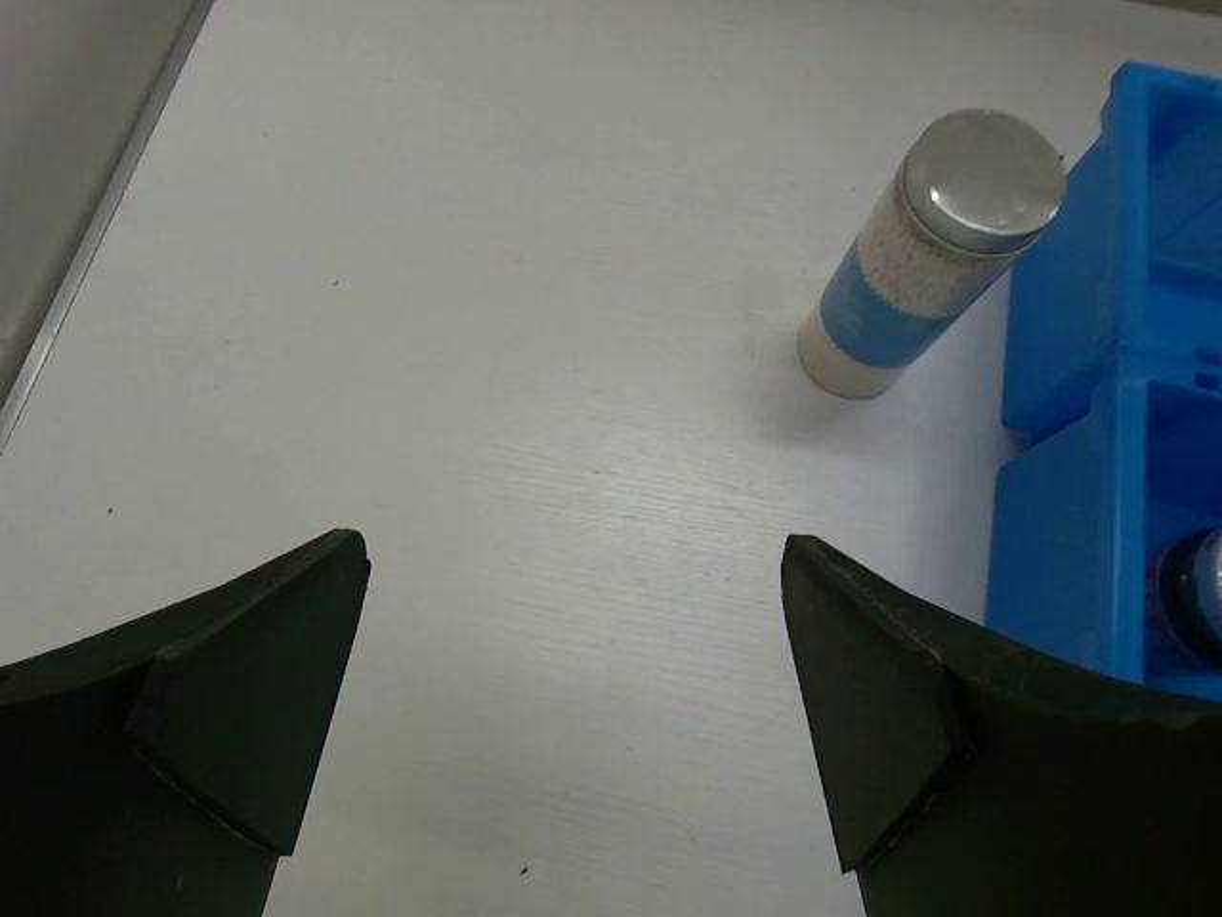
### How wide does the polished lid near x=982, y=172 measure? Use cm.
5.5

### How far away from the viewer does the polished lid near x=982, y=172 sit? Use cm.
27.4

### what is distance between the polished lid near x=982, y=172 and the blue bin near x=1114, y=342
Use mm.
94

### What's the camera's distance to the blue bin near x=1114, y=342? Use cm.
30.2

